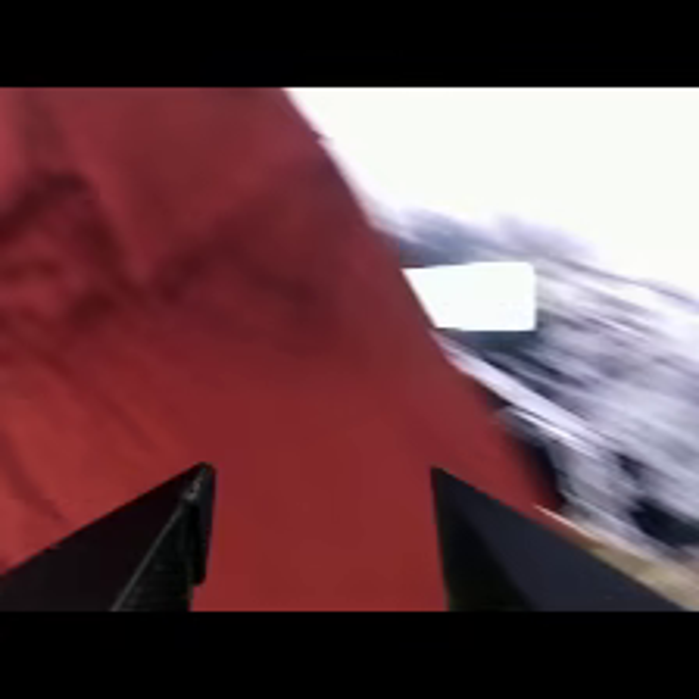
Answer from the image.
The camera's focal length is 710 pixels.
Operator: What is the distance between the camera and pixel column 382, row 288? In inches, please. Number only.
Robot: 11.0
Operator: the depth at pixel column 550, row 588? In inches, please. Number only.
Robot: 4.1
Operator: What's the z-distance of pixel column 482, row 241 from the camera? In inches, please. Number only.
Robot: 10.1
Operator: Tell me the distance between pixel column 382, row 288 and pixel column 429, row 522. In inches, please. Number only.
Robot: 4.0
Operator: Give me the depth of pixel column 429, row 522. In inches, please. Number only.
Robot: 12.0
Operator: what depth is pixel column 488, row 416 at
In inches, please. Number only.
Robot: 11.0
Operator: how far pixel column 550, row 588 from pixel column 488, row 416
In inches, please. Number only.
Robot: 7.1
